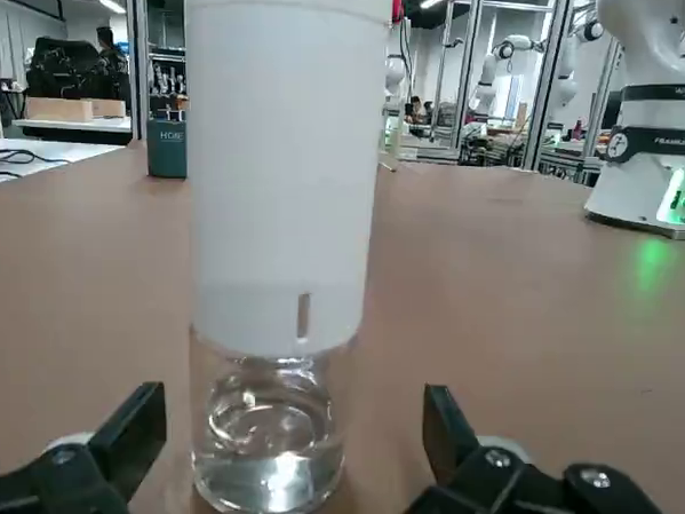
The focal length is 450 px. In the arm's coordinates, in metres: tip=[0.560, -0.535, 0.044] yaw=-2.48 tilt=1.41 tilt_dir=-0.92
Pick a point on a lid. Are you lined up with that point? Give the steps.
Lid: at (286, 158)
Where the gripper would land if lowered straight down: (291, 500)
Offset right in the picture ≈ -0.006 m
Offset up in the picture ≈ -0.013 m (measured parallel to the ground, though from here the point appears above the landing spot)
Picture right, in the arm's axes = (cos(yaw), sin(yaw)) = (cos(-2.48), sin(-2.48)) = (-0.789, -0.614)
Picture up, in the arm's axes = (-sin(yaw), cos(yaw)) = (0.614, -0.789)
Move = offset right · picture right + offset up · picture up = -0.006 · (-0.789, -0.614) + (-0.013) · (0.614, -0.789) = (-0.003, 0.014) m
Target = tip + move = (0.560, -0.535) + (-0.003, 0.014) = (0.557, -0.521) m
Length of the move = √((-0.003)² + 0.014²) = 0.014 m
Lined up (within 0.02 m)? 0.014 < 0.02, so yes
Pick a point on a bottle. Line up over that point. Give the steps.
Bottle: at (269, 434)
Where the gripper would land if lowered straight down: (291, 500)
Offset right in the picture ≈ -0.009 m
Offset up in the picture ≈ -0.010 m (measured parallel to the ground, though from here the point appears above the landing spot)
Picture right, in the arm's axes = (cos(yaw), sin(yaw)) = (cos(-2.48), sin(-2.48)) = (-0.789, -0.614)
Picture up, in the arm's axes = (-sin(yaw), cos(yaw)) = (0.614, -0.789)
Move = offset right · picture right + offset up · picture up = -0.009 · (-0.789, -0.614) + (-0.010) · (0.614, -0.789) = (0.001, 0.013) m
Target = tip + move = (0.560, -0.535) + (0.001, 0.013) = (0.561, -0.522) m
Length of the move = √(0.001² + 0.013²) = 0.013 m
Lined up before moving (within 0.02 m)? 0.013 < 0.02, so yes
